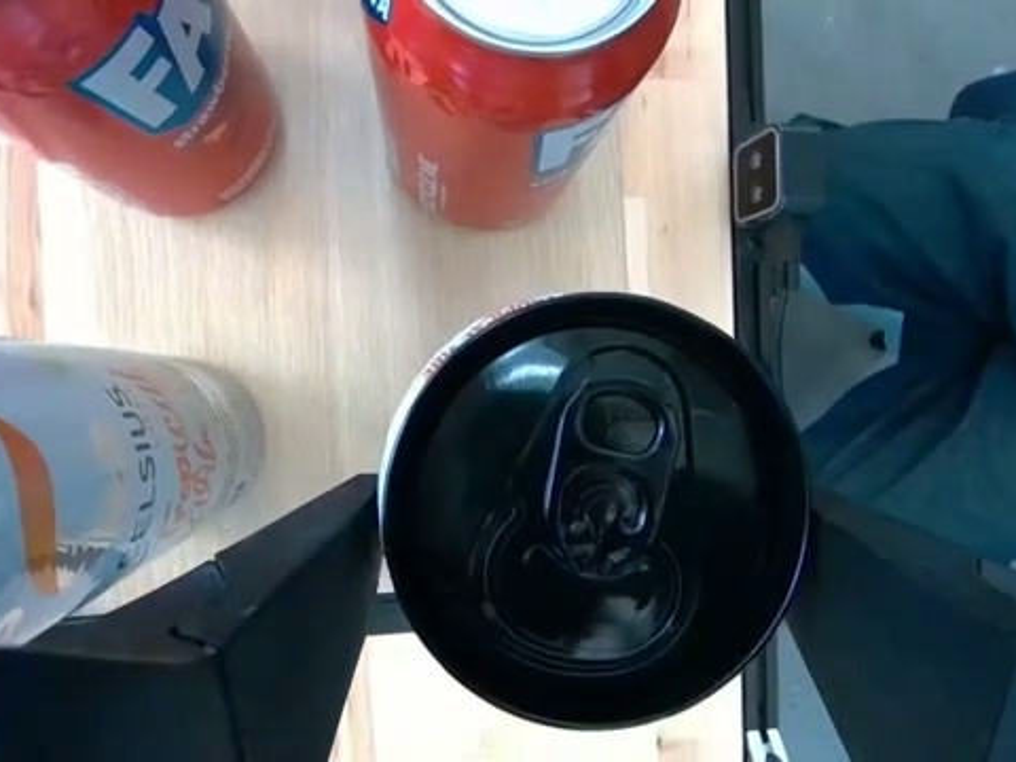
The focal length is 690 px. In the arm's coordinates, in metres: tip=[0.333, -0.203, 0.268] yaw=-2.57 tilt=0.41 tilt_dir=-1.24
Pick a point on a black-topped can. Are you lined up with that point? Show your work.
Black-topped can: at (593, 487)
Going straight down, the gripper lands at: (580, 506)
Gap right in the image ~ -0.001 m
Gap up in the image ~ 0.004 m
Image right, in the arm's axes = (cos(yaw), sin(yaw)) = (cos(-2.57), sin(-2.57)) = (-0.841, -0.541)
Image up, in the arm's axes = (-sin(yaw), cos(yaw)) = (0.541, -0.841)
Move = gap right * image right + gap up * image up = -0.001 * (-0.841, -0.541) + 0.004 * (0.541, -0.841) = (0.003, -0.003) m
Target = tip + move = (0.333, -0.203) + (0.003, -0.003) = (0.336, -0.206) m
Length of the move = sqrt(0.003**2 + (-0.003)**2) = 0.004 m
Lined up (within 0.02 m)? 0.004 < 0.02, so yes
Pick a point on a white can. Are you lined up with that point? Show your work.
White can: at (73, 451)
Going straight down, the gripper lands at: (580, 506)
Gap right in the image ~ -0.081 m
Gap up in the image ~ 0.008 m
Image right, in the arm's axes = (cos(yaw), sin(yaw)) = (cos(-2.57), sin(-2.57)) = (-0.841, -0.541)
Image up, in the arm's axes = (-sin(yaw), cos(yaw)) = (0.541, -0.841)
Move = gap right * image right + gap up * image up = -0.081 * (-0.841, -0.541) + 0.008 * (0.541, -0.841) = (0.072, 0.037) m
Target = tip + move = (0.333, -0.203) + (0.072, 0.037) = (0.405, -0.166) m
Length of the move = sqrt(0.072**2 + 0.037**2) = 0.081 m
Lined up (within 0.02 m)? 0.081 >= 0.02, so no
